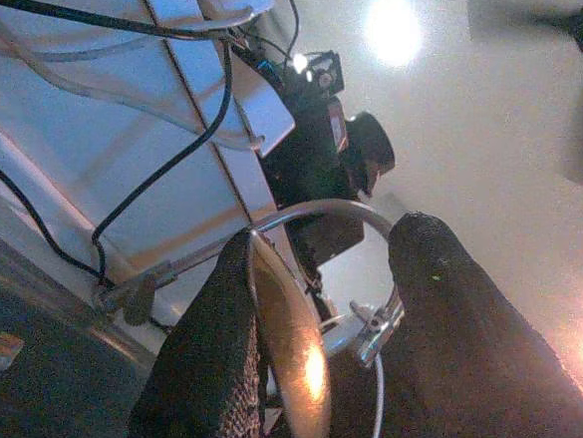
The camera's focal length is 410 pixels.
**Question:** How far does the camera sit from the surface at 478,267? I need it in centimetres. Answer in JSON.
**Answer:** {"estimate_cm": 7}

**Question:** How far does the camera sit from the surface at 263,398? I need it in centimetres. Answer in JSON.
**Answer:** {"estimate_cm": 7}

**Question:** How far does the camera sit from the surface at 118,94? I need it in centimetres. Answer in JSON.
**Answer:** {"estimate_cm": 36}

**Question:** How far does the camera sit from the surface at 19,260? I need it in centimetres. Answer in JSON.
**Answer:** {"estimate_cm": 35}

**Question:** How far does the camera sit from the surface at 113,337? I need it in centimetres. Answer in JSON.
**Answer:** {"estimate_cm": 46}

**Question:** How far does the camera sit from the surface at 0,266? I need it in centimetres. Answer in JSON.
**Answer:** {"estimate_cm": 33}

**Question:** Say the depth of the surface at 156,252. I need it in centimetres. Answer in JSON.
**Answer:** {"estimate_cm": 51}

